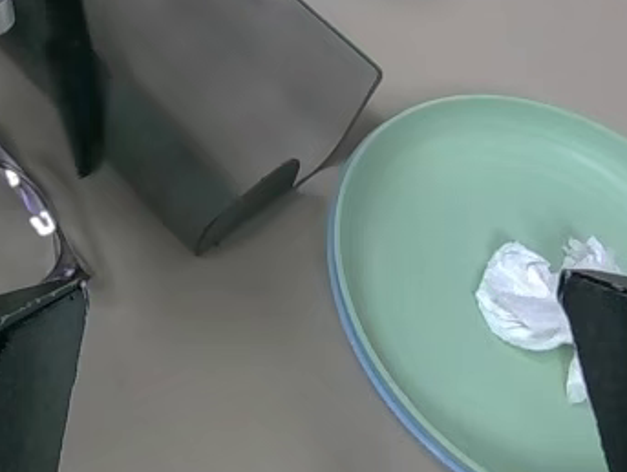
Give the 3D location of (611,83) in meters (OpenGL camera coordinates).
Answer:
(0.144, 0.074, -0.362)

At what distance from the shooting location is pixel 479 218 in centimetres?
28.1

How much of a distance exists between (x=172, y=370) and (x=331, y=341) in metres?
0.054

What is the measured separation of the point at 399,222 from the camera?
0.265 m

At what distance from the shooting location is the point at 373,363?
0.723 feet

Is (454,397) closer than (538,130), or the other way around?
(454,397)

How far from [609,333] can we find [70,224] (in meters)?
0.181

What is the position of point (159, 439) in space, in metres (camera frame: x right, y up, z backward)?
(-0.045, -0.059, -0.207)

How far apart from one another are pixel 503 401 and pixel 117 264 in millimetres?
132

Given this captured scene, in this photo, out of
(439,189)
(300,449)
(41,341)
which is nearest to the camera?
(41,341)

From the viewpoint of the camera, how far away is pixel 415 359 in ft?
0.780

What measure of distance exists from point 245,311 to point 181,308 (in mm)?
21

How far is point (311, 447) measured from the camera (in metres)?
0.219

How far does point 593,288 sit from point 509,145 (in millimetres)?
218

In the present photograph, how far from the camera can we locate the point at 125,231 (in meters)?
0.234

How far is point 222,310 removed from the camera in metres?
0.232

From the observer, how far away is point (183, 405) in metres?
0.214

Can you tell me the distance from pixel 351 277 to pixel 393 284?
0.016m

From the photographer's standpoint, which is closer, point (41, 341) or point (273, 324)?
point (41, 341)

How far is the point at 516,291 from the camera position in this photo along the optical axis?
0.257 m

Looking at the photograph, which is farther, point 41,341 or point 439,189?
point 439,189

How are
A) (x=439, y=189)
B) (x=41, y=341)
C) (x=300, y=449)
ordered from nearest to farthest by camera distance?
(x=41, y=341) < (x=300, y=449) < (x=439, y=189)

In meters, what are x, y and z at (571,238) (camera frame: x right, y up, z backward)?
(0.099, -0.001, -0.288)
